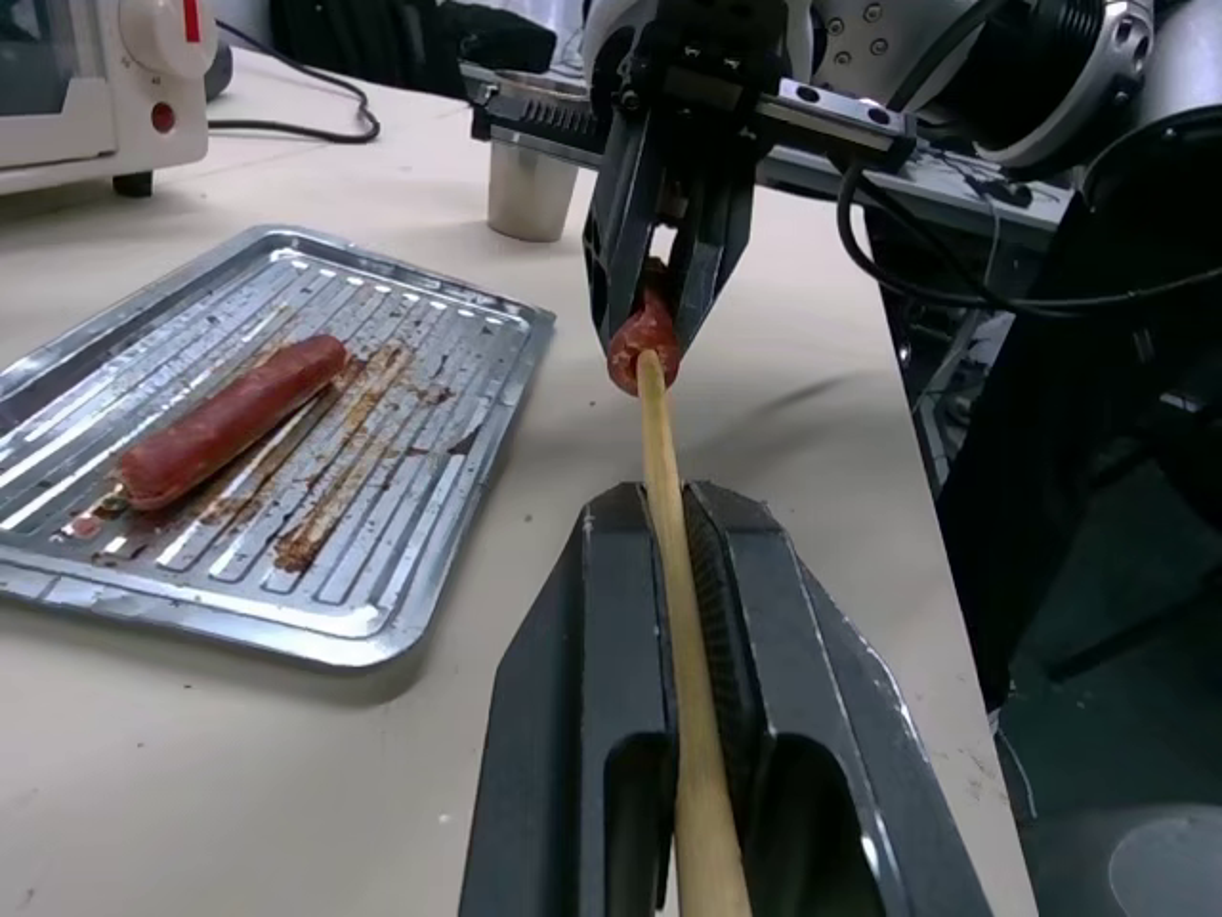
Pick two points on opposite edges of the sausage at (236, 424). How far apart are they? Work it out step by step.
Real size ≈ 1.7 cm
Edge pixels: (216, 393), (250, 444)
Size in pixels = √((250 − 216)² + (444 − 393)²) = 61 px
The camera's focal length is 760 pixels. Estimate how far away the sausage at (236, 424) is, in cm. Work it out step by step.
Distance = focal length × real size ÷ size in pixels = 760 × 1.7 ÷ 61 = 21.2 cm
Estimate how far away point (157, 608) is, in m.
0.162
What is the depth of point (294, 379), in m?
0.236
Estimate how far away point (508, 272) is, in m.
0.397
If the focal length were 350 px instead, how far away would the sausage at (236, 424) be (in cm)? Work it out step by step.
Distance = focal length × real size ÷ size in pixels = 350 × 1.7 ÷ 61 = 9.8 cm
